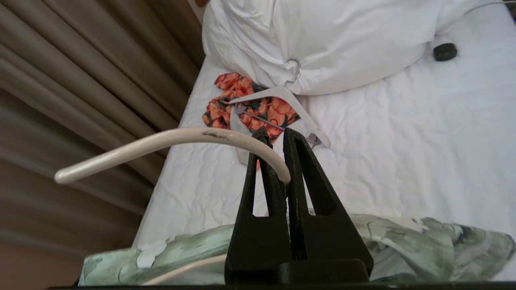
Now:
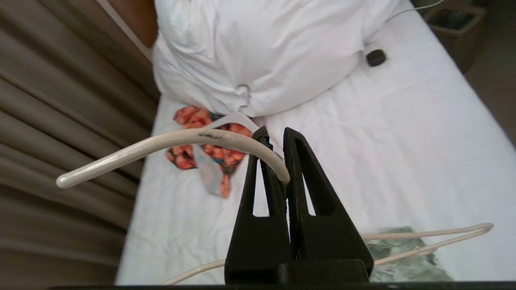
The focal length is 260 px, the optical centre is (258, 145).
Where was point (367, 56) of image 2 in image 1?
[434, 49]
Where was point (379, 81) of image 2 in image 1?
[443, 79]
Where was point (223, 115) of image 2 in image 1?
[266, 87]
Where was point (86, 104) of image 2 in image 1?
[131, 55]
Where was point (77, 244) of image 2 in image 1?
[106, 187]
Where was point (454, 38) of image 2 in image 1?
out of view
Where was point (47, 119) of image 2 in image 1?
[95, 64]
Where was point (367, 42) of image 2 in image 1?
[438, 33]
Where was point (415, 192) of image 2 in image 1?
[460, 203]
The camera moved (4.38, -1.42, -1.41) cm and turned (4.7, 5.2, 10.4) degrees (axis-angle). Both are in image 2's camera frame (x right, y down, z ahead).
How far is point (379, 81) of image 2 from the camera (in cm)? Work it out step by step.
In image 1: (443, 79)
Lens distortion: small
Without the rotation = (443, 79) rotated by (-4.7, -5.2, -10.4) degrees = (395, 76)
Disparity in x = 395 − 379 = 16 px
Pixels from centre = 395 − 258 = 137 px
Depth = (focal length × move right − pixels from centre × move ahead) ÷ disparity = (260 × 4.38 − 137 × (-1.41)) ÷ 16 = (1138.8 − (-193.17)) ÷ 16 = 1331.97 ÷ 16 = 83.2 cm
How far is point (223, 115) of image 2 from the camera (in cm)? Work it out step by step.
In image 1: (266, 87)
Lens distortion: small
Without the rotation = (266, 87) rotated by (-4.7, -5.2, -10.4) degrees = (234, 110)
Disparity in x = 234 − 223 = 11 px
Pixels from centre = 234 − 258 = -24 px
Depth = (focal length × move right − pixels from centre × move ahead) ÷ disparity = (260 × 4.38 − (-24) × (-1.41)) ÷ 11 = (1138.8 − 33.84) ÷ 11 = 1104.96 ÷ 11 = 100.5 cm
